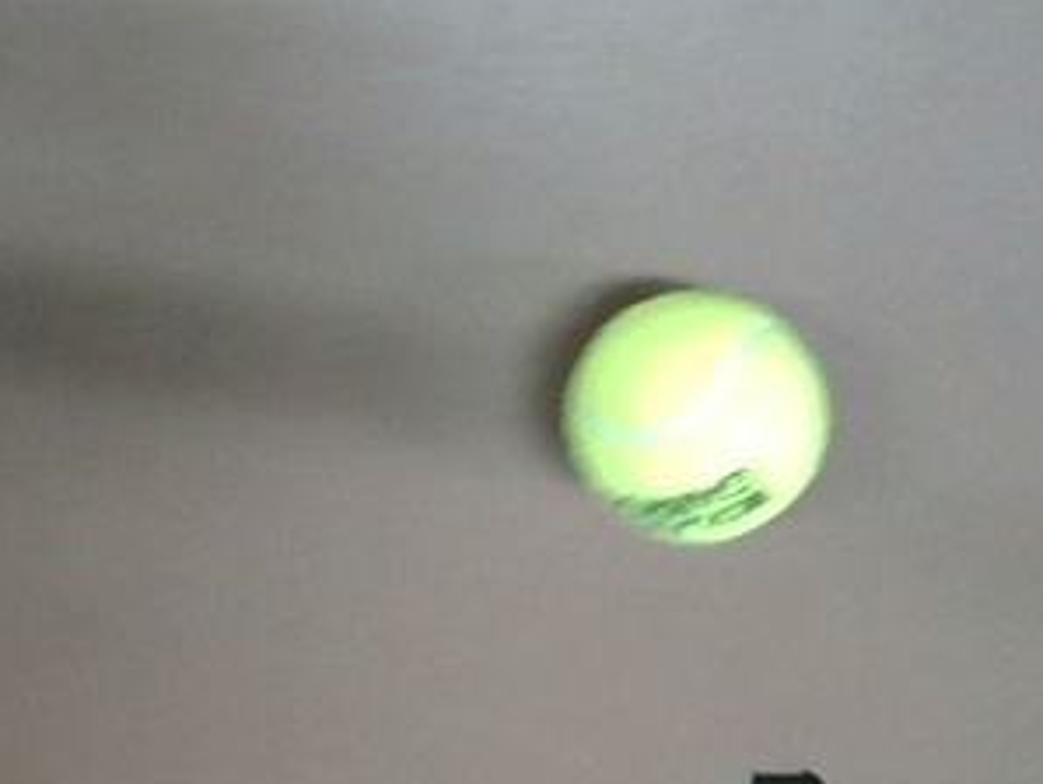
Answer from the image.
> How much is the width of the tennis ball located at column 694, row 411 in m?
Around 0.068 metres.
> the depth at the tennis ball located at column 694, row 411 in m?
Around 0.354 metres.
